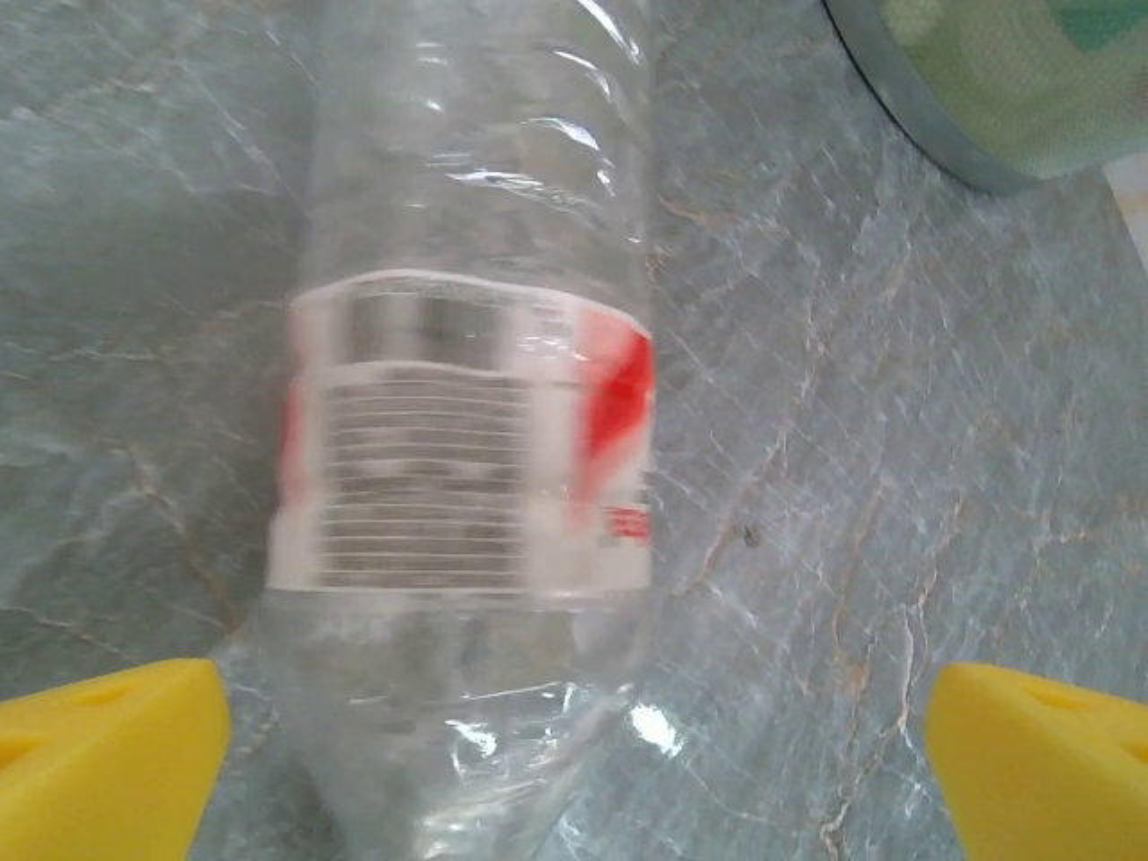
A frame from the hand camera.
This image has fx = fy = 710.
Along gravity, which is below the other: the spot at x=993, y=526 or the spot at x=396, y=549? The spot at x=993, y=526
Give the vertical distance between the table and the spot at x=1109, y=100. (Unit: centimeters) 6.2 centimeters
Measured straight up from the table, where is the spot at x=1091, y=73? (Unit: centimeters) 6.3 centimeters
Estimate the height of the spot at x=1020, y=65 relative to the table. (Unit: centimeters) 4.9 centimeters
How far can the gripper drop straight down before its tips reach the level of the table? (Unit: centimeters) 7.0 centimeters
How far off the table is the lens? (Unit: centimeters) 15.3 centimeters
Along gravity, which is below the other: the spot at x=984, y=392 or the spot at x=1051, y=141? The spot at x=984, y=392
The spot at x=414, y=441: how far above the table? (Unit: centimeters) 5.9 centimeters
